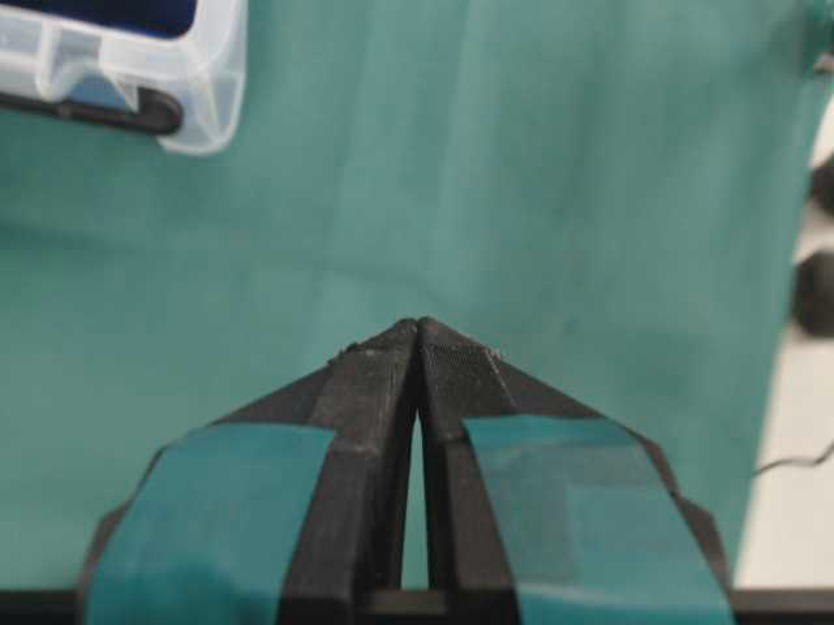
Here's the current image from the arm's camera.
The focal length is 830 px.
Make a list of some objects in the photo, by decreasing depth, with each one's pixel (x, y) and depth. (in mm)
- teal cloth: [603, 195]; 503 mm
- clear plastic container: [44, 57]; 285 mm

